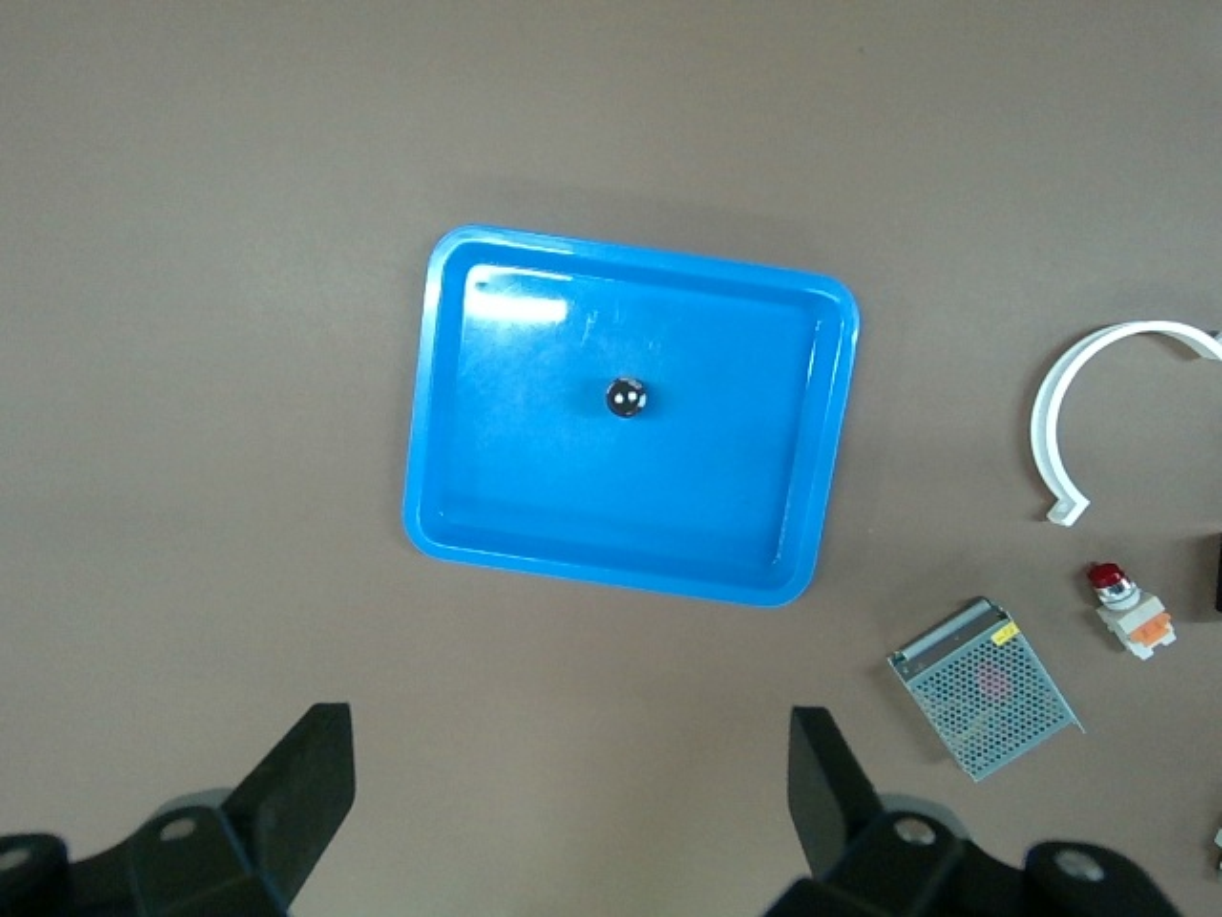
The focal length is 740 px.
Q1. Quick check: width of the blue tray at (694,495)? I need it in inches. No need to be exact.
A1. about 13 inches

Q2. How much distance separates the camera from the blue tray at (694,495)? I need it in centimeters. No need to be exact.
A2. about 62 centimeters

